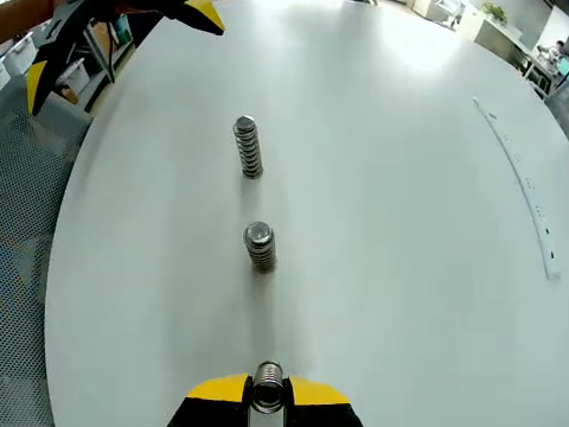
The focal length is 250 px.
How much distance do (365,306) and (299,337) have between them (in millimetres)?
52

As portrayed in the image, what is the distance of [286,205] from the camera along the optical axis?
0.194 meters

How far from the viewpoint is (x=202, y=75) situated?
0.905 ft

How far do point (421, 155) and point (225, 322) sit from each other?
0.772 feet

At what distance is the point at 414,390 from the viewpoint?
0.134 m

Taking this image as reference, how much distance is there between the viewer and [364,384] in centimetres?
13.7

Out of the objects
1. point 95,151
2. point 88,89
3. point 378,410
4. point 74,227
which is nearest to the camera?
point 378,410

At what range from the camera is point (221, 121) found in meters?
0.234

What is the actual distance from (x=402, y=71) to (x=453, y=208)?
228 millimetres

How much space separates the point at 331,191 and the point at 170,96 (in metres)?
0.219

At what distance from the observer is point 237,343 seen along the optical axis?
148 mm

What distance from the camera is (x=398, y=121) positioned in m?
0.246

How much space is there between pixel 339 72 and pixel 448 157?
0.163m

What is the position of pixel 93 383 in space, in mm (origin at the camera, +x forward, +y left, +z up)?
(122, 154, -130)

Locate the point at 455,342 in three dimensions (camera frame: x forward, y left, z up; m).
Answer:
(0.150, -0.143, -0.095)

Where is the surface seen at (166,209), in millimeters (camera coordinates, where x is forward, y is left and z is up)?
(190, 96, 6)

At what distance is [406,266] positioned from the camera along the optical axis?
176 millimetres

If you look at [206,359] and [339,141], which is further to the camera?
[339,141]

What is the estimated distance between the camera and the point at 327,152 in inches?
8.62

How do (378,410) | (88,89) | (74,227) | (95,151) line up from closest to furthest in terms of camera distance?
(378,410) < (74,227) < (95,151) < (88,89)

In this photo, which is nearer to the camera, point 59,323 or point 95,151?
point 59,323

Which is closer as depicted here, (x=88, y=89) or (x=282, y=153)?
(x=282, y=153)

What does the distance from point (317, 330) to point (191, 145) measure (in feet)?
0.629
